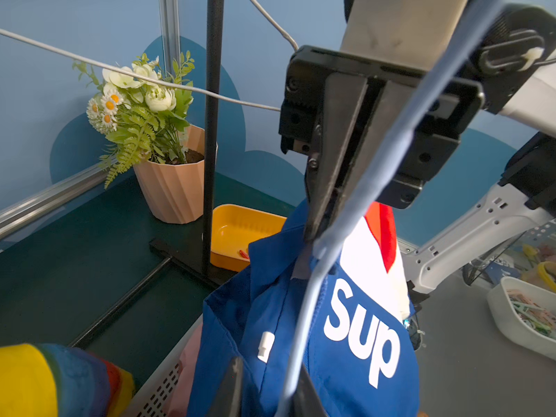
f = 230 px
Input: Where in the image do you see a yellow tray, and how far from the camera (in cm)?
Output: x=240, y=231, 61.5 centimeters
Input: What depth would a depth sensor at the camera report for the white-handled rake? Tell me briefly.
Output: There isn't a white-handled rake in this view.
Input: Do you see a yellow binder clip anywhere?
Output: no
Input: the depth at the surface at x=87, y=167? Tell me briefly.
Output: The depth is 55.9 centimeters.
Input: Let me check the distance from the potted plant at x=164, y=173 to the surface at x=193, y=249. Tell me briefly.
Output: They're about 17.7 centimeters apart.
